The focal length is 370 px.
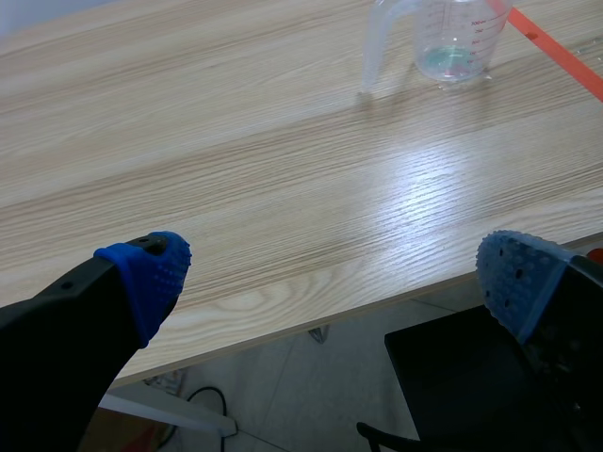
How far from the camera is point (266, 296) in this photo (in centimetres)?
27.0

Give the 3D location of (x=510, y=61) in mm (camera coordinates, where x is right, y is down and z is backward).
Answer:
(204, -170, -363)

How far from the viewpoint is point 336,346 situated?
94.3 cm

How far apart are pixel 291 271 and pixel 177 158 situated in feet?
0.568

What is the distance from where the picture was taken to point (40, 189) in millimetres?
367

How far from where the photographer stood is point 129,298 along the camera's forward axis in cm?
8.6

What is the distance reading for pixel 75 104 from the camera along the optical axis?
1.423ft

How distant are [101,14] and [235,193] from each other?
436mm

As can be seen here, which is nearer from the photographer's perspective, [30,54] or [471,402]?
[471,402]

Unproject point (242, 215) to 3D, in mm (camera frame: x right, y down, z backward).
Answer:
(-52, -15, -312)

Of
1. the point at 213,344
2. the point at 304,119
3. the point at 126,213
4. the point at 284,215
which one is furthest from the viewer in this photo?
the point at 304,119

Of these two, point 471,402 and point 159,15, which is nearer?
point 471,402

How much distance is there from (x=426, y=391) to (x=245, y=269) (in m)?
0.284

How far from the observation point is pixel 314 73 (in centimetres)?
39.7

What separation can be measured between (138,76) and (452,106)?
0.360 metres

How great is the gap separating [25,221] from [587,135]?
0.504 meters

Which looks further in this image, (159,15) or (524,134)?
(159,15)

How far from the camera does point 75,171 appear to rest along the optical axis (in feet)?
1.221

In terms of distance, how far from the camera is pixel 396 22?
1.401 feet

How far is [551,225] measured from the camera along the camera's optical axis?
26.7 centimetres

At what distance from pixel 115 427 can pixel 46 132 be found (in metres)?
0.599

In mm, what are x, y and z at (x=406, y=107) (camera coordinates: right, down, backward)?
(97, -119, -350)

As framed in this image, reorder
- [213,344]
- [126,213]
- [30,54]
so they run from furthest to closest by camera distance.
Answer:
[30,54], [126,213], [213,344]
